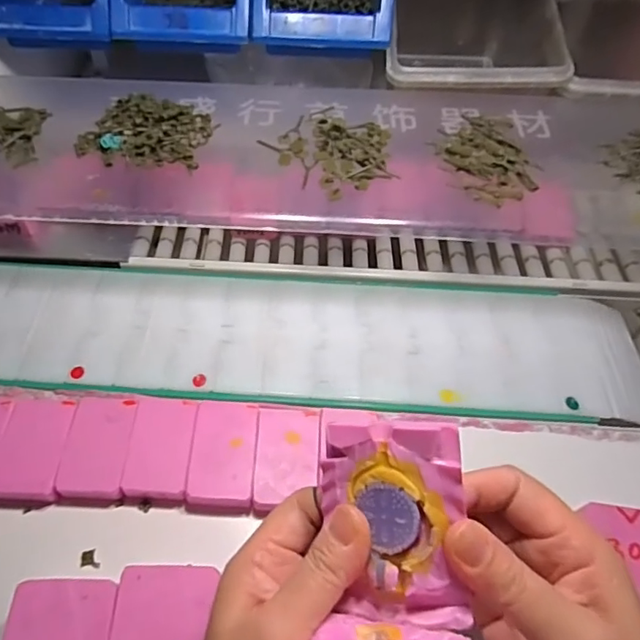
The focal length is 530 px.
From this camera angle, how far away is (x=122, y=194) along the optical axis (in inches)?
19.11

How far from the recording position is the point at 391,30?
1.505ft

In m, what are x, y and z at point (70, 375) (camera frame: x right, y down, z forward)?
(-0.195, 0.043, 0.399)

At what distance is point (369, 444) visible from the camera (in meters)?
0.227

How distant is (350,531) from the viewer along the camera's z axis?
8.64 inches

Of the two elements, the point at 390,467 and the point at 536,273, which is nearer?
the point at 390,467

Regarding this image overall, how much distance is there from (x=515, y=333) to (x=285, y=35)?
327mm

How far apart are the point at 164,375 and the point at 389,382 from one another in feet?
0.577

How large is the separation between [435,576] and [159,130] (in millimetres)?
354

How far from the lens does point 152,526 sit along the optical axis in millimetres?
351

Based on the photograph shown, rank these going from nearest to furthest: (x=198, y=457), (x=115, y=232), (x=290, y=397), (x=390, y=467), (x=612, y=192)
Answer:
1. (x=390, y=467)
2. (x=198, y=457)
3. (x=290, y=397)
4. (x=115, y=232)
5. (x=612, y=192)

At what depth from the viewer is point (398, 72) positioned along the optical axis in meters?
0.462

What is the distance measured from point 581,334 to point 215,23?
1.363 ft

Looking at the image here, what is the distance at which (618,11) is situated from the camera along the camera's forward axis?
0.577 metres

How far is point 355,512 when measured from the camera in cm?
22.1

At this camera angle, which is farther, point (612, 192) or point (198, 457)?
point (612, 192)

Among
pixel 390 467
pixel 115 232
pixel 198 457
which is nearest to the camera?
pixel 390 467

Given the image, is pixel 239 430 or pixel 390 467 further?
pixel 239 430

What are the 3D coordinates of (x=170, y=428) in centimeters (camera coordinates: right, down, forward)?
(-10.7, 7.7, 37.1)

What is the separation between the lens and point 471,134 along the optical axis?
1.418 feet

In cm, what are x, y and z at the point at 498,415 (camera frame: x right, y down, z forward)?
(13.5, 7.3, 41.9)

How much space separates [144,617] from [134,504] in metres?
0.085

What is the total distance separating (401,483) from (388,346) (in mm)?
218
